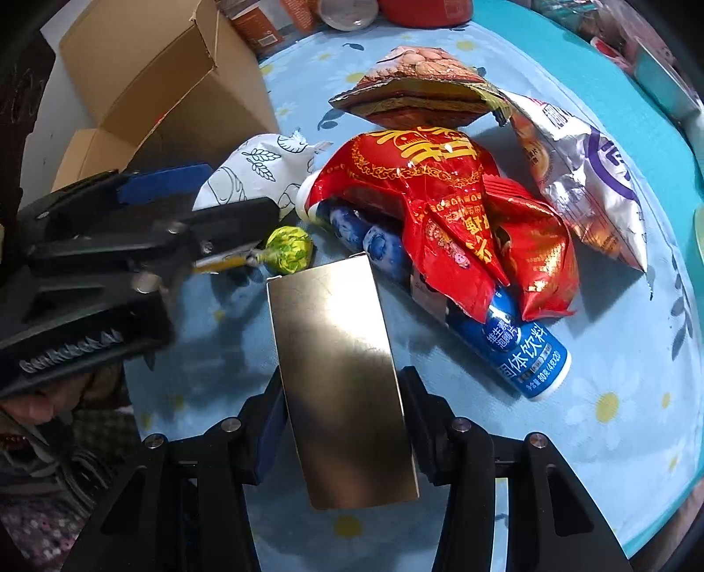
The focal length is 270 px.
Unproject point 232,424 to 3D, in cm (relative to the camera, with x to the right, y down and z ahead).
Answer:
(-3.7, 4.0, 7.5)

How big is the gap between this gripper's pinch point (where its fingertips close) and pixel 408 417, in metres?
0.043

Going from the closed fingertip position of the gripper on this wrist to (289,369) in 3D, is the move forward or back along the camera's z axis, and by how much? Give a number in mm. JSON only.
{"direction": "back", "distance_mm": 27}

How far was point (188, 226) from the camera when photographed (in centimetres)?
9.6

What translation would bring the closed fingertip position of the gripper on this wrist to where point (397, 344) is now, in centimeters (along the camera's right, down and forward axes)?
(2.4, -1.4, 0.3)

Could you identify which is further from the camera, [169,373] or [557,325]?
[169,373]

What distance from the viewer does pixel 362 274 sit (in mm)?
105

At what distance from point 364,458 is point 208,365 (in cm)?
13.1

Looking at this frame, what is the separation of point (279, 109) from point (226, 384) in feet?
0.742

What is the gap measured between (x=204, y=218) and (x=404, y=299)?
0.102m

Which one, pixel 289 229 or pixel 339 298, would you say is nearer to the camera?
pixel 339 298

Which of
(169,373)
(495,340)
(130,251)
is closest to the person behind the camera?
(130,251)

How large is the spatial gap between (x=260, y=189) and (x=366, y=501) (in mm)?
161

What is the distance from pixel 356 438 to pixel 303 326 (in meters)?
0.048

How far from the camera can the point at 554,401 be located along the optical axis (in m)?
0.100

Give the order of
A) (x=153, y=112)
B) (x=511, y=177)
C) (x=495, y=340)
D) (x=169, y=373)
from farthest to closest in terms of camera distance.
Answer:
(x=153, y=112)
(x=169, y=373)
(x=511, y=177)
(x=495, y=340)

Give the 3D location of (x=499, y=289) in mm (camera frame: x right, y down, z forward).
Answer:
(63, -4, 99)

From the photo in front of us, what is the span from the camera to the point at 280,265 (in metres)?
0.142

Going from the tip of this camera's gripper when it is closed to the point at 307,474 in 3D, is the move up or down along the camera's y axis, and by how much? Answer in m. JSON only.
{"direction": "down", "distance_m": 0.034}

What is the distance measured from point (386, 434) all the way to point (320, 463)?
0.029 meters

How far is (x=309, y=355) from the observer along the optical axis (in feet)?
0.335

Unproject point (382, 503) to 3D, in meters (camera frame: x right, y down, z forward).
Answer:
(0.014, 0.082, 0.086)

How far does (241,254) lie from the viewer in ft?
0.412

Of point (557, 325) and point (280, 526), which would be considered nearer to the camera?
point (557, 325)

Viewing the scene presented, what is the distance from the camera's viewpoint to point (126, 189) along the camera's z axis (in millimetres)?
113

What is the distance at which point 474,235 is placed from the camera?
0.100 meters

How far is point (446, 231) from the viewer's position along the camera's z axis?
10.1cm
